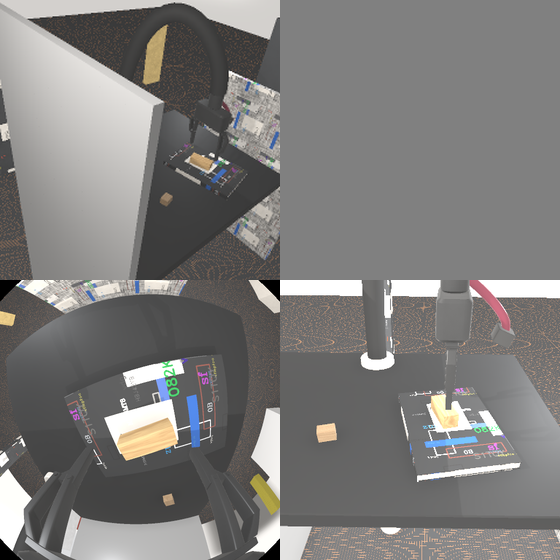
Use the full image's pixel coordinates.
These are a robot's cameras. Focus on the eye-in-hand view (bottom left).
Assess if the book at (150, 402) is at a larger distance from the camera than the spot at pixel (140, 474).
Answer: no
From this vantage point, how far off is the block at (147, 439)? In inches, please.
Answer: I'd say 5.5in.
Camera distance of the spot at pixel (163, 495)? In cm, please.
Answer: The camera is 25.3cm from the spot at pixel (163, 495).
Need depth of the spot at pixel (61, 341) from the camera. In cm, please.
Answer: Somewhere near 12.5cm.
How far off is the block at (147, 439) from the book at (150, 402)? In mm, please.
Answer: My estimate is 49mm.
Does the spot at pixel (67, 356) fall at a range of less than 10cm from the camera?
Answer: no
